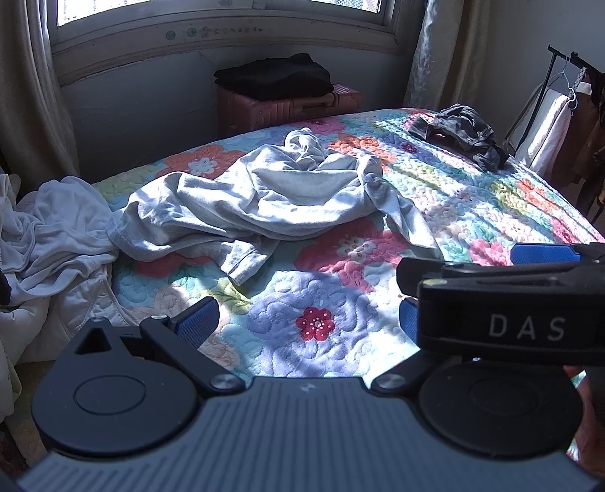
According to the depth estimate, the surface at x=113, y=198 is 45.2 cm from the camera.
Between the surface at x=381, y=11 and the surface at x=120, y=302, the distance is 149.5 cm.
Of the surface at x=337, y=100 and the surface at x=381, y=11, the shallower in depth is the surface at x=337, y=100.
